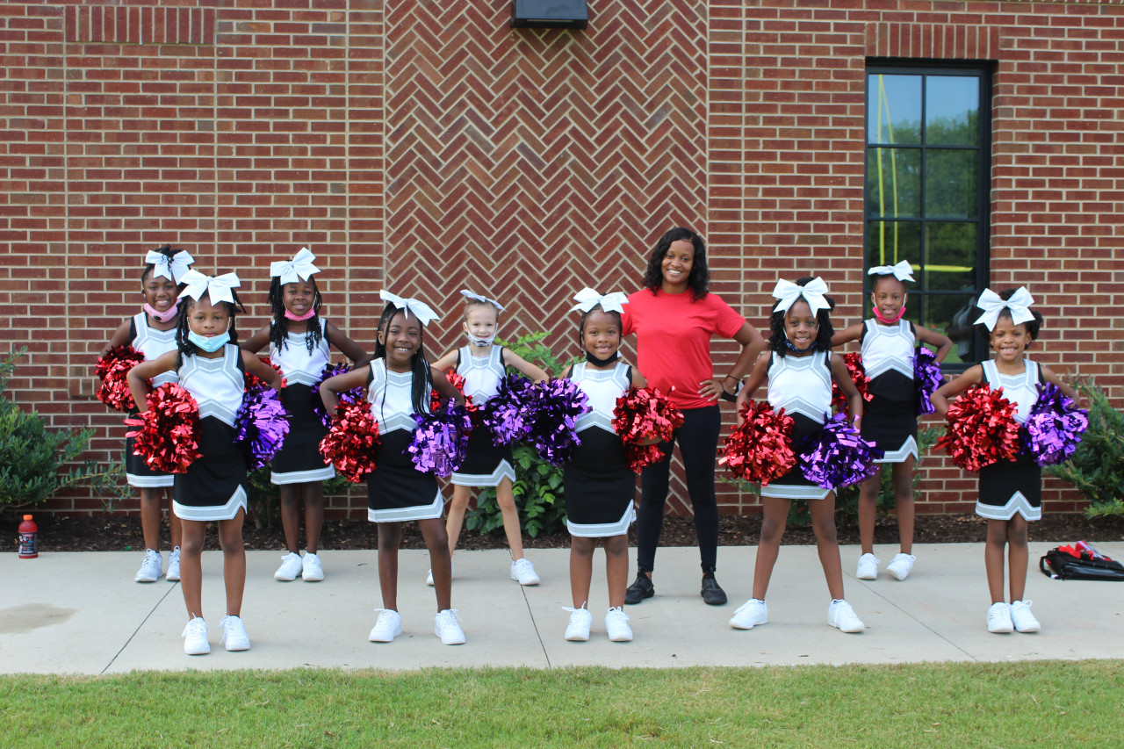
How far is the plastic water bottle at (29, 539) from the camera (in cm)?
615.6
